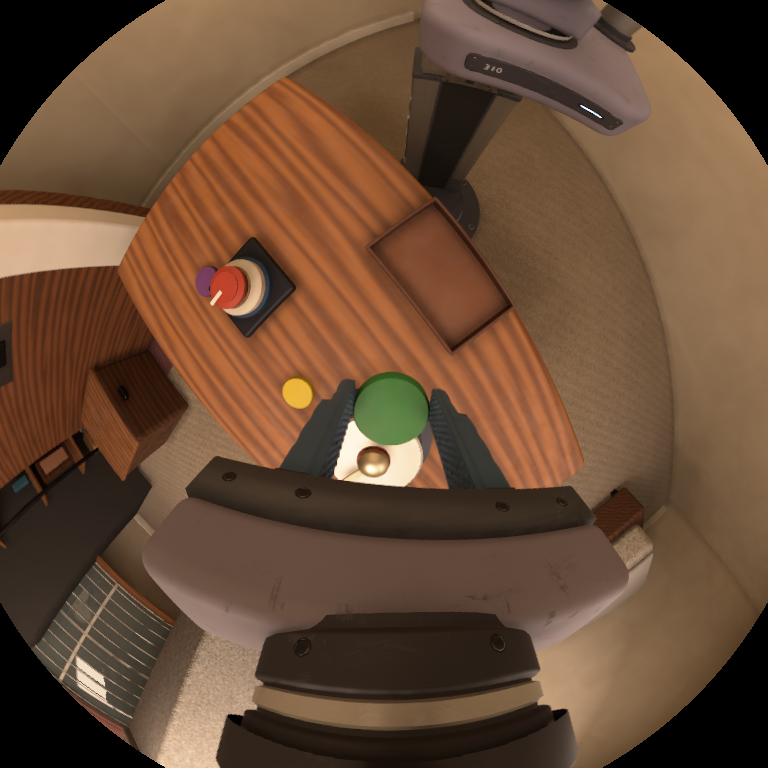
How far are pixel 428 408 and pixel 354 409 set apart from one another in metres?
0.056

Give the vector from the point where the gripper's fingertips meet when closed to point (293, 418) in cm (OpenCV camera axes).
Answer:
(-18.0, 5.5, 27.8)

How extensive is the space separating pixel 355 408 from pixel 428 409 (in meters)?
0.055

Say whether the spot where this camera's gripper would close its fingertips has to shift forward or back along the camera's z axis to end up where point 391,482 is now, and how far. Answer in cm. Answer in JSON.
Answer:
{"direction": "forward", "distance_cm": 23.5}

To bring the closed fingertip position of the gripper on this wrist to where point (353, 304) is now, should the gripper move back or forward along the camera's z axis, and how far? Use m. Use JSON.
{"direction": "forward", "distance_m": 0.209}

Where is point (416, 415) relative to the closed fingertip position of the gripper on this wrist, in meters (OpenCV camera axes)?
(0.018, 0.013, -0.008)

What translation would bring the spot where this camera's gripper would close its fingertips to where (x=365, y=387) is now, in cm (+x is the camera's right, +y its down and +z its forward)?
(-2.0, -0.9, -1.4)

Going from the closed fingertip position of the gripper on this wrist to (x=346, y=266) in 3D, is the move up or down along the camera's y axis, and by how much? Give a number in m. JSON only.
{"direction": "up", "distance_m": 0.200}

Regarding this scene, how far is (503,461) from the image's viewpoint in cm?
50.8

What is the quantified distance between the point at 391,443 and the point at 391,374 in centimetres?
5.6

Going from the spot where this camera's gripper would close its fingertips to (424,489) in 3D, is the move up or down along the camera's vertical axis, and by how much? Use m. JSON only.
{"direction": "down", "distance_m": 0.021}

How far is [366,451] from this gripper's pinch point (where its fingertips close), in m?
0.229

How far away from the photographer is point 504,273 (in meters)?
1.055

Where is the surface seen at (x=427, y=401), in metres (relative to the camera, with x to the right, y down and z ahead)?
(0.033, 0.013, 0.198)

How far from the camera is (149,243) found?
367 mm

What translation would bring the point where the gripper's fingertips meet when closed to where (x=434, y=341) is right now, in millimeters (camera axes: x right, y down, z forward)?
(77, -82, 225)

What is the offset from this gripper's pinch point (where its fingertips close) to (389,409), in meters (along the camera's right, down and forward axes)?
(-0.003, 0.008, -0.010)

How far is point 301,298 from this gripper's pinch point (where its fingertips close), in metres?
0.295

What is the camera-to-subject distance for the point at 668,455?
1.396m

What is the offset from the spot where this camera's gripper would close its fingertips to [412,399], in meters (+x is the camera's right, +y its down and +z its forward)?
(0.014, 0.000, -0.012)
